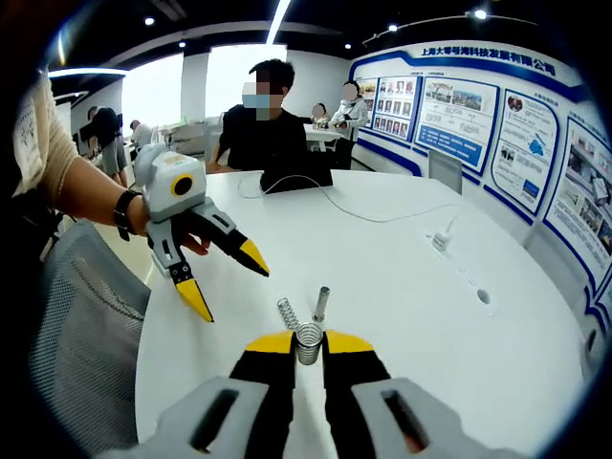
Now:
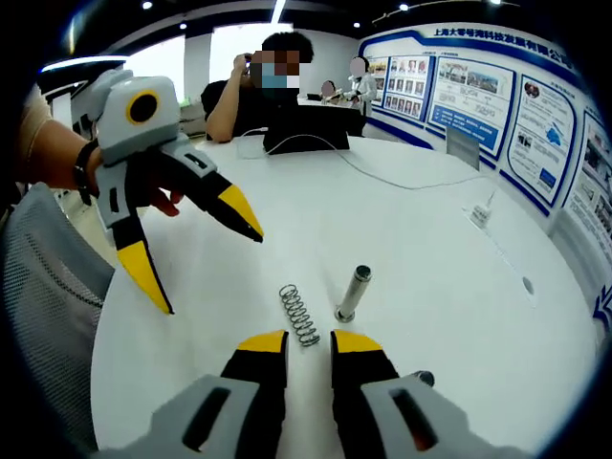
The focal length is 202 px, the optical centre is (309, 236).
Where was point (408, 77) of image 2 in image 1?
[396, 98]
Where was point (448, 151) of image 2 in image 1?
[430, 173]
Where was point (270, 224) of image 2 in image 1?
[269, 257]
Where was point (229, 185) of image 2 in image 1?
[246, 239]
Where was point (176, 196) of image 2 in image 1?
[206, 242]
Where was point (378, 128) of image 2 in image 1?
[367, 149]
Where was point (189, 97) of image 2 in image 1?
[186, 116]
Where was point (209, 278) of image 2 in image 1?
[230, 295]
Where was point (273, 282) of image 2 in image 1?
[273, 297]
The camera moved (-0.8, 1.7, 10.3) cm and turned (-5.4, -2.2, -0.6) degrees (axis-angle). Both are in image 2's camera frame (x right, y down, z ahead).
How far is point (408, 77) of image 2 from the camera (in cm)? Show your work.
Match in image 1: (396, 98)
Lens distortion: too large to triangulate
Estimated depth ≈ 207.7 cm
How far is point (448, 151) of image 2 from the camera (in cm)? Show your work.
Match in image 1: (430, 173)
Lens distortion: too large to triangulate
Estimated depth ≈ 101.4 cm
